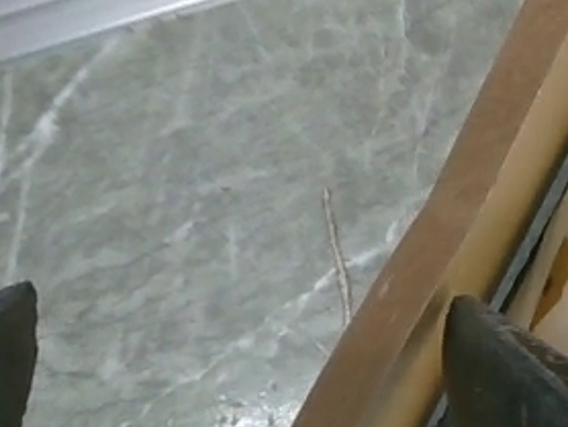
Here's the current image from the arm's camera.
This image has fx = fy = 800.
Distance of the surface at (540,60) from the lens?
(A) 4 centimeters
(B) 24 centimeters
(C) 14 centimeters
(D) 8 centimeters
C
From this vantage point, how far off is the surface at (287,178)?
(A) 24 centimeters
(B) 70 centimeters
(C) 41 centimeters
C
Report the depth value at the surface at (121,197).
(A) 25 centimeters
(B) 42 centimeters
B
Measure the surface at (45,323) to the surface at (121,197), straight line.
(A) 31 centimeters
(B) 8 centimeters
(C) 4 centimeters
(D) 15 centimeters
B
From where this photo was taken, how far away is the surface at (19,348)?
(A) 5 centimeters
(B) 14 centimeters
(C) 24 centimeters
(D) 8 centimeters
B
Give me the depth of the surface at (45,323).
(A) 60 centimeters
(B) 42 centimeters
B
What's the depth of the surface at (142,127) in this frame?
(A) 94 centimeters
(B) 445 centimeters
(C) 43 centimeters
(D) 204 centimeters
C
